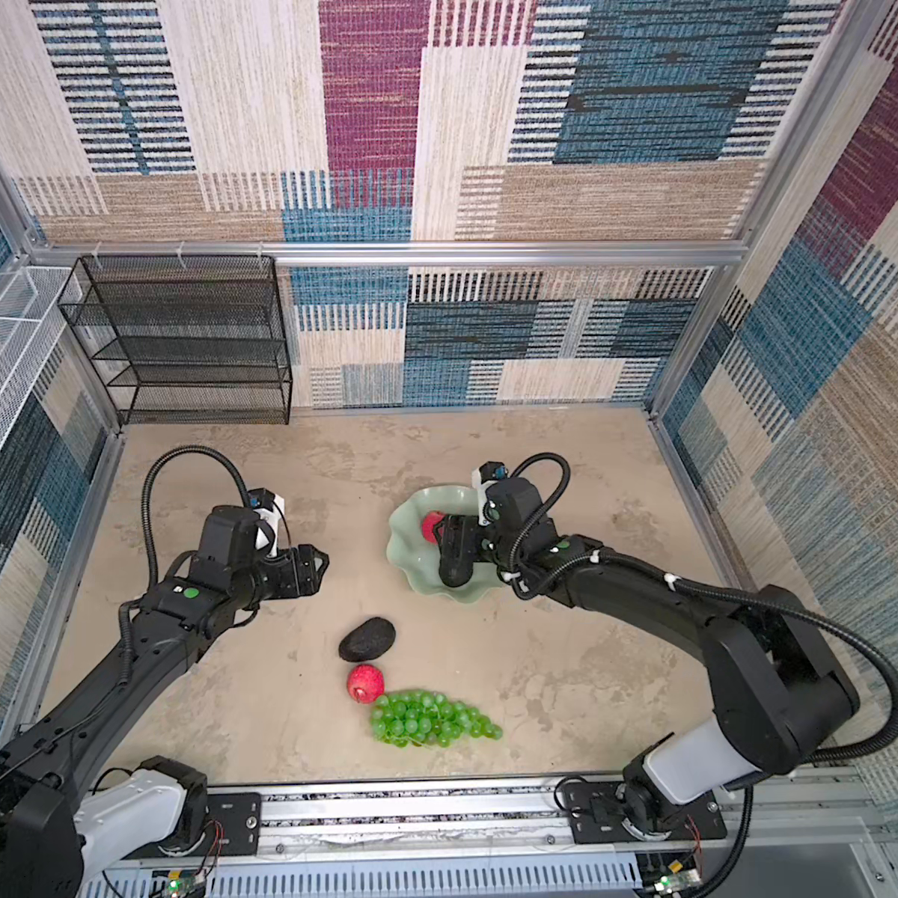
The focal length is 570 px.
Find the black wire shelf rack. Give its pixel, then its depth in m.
(171, 340), 1.122 m
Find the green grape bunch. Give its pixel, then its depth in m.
(401, 718), 0.802 m
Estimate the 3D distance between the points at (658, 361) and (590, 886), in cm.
94.7
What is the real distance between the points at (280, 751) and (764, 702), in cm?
60.8
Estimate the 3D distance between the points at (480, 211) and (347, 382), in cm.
43.6
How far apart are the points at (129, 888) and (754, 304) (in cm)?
127.1
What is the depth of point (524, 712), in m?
0.841
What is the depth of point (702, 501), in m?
1.129
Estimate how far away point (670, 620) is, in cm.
53.2
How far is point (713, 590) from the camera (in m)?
0.522
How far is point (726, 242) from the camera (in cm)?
97.7
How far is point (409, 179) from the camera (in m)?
0.887
